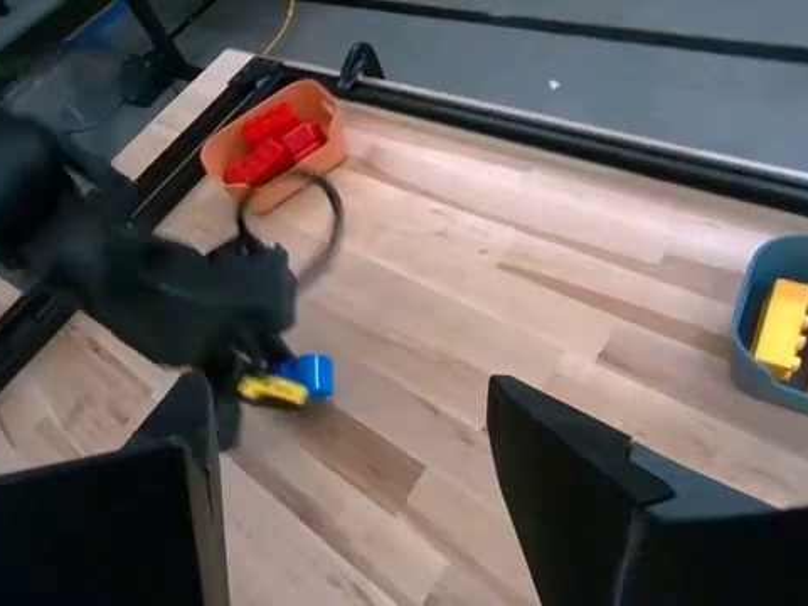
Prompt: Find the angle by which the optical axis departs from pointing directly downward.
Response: 35 deg

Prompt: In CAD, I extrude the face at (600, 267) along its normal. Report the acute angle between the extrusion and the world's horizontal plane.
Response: 90 deg

